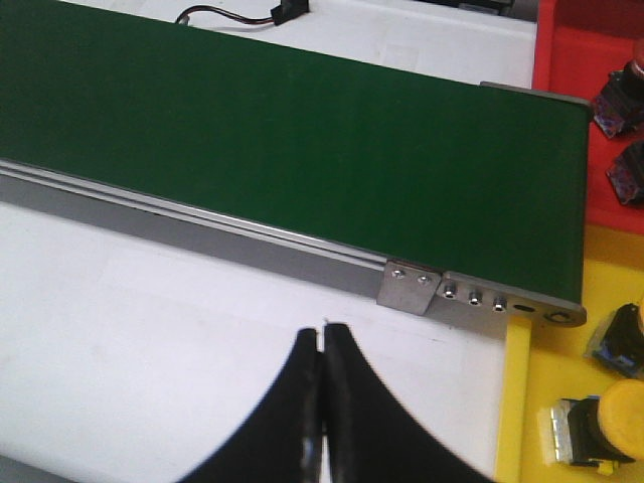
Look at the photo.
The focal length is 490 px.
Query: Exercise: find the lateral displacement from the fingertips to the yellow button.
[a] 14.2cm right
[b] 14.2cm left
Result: [a] 14.2cm right
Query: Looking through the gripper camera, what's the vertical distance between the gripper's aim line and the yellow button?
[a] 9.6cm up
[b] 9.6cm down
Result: [b] 9.6cm down
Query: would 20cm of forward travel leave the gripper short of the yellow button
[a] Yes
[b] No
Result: [b] No
